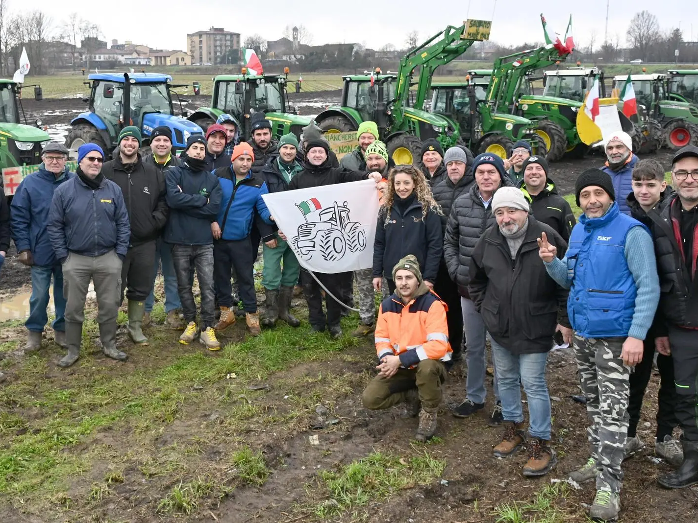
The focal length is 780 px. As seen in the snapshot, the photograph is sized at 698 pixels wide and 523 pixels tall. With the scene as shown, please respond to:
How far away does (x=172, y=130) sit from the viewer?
42.1 feet

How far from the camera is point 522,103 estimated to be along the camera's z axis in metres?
20.3

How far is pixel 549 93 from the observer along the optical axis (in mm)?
21389

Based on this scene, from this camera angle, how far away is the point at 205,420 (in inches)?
203

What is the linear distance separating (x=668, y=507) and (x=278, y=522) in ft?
6.47

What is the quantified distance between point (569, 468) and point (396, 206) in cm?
220

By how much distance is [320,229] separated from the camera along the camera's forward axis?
6.42 metres

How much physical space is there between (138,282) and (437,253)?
101 inches

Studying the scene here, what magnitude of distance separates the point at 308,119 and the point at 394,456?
12.4 metres

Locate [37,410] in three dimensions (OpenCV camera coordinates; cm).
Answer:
(-217, 104, 529)

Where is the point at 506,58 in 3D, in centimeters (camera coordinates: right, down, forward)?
(365, -475, 1840)

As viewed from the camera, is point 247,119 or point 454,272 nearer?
point 454,272

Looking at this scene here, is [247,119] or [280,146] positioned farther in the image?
[247,119]

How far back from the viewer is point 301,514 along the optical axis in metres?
4.06

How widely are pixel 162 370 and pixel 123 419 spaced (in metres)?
0.92

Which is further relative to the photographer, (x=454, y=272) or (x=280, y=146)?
(x=280, y=146)

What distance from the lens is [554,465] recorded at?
449cm

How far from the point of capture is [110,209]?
19.1 ft

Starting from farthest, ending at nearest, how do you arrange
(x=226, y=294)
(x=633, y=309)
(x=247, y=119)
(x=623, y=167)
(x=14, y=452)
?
1. (x=247, y=119)
2. (x=226, y=294)
3. (x=623, y=167)
4. (x=14, y=452)
5. (x=633, y=309)

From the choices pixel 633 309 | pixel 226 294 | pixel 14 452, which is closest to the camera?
pixel 633 309

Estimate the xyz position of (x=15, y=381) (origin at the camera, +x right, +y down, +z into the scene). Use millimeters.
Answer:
(-2558, 920, 5799)

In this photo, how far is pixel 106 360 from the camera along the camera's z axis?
621cm

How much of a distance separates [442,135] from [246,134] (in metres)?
4.22
